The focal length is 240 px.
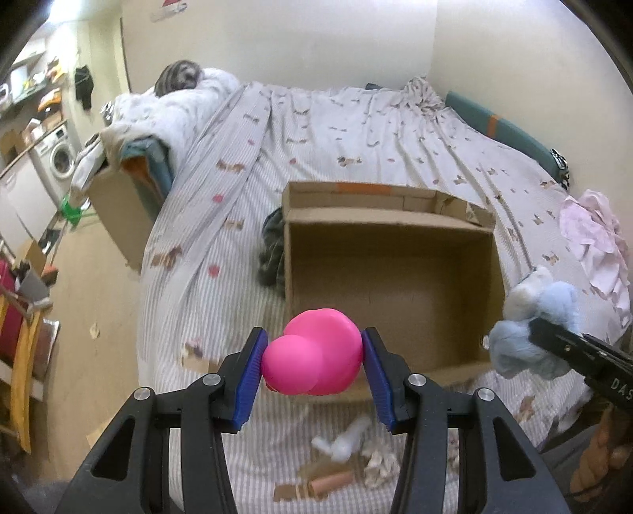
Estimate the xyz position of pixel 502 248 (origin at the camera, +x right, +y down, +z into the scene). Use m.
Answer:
(0.432, -0.046, 0.435)

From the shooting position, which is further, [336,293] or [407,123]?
[407,123]

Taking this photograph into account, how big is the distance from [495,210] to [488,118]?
2.914 feet

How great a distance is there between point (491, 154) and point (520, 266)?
0.775 m

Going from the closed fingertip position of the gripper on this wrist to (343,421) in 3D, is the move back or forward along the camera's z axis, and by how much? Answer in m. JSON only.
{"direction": "forward", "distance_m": 0.123}

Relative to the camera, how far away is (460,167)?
26.94 inches

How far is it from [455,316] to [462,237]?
131 millimetres

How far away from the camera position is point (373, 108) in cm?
105.3

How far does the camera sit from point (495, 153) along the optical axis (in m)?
0.818

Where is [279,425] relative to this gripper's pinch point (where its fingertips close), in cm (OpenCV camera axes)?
(-4.1, 15.1, 11.4)

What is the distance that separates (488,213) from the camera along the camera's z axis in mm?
291

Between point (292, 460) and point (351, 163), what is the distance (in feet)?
2.192

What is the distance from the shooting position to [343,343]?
0.109 m

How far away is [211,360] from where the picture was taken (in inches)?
11.60

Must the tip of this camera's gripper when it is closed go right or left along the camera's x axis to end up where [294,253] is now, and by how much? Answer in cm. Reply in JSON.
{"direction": "left", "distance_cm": 2.6}

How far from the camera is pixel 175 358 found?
0.295 meters

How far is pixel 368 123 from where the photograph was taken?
0.908 m

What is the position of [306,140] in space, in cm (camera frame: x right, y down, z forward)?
(-2.4, -42.3, 72.5)

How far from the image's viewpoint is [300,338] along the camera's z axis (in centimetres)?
10.7

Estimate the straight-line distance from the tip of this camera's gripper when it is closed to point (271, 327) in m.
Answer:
0.221

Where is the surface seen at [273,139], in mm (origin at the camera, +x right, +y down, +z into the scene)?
(-134, -433, 726)

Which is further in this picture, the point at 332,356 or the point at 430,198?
the point at 430,198

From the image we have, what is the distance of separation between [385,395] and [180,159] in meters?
0.602

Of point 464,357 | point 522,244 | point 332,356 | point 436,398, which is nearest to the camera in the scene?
point 436,398

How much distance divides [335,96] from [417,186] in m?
0.827

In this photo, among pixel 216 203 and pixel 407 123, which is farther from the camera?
pixel 407 123

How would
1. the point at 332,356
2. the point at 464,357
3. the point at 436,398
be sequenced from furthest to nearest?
the point at 464,357 > the point at 332,356 > the point at 436,398
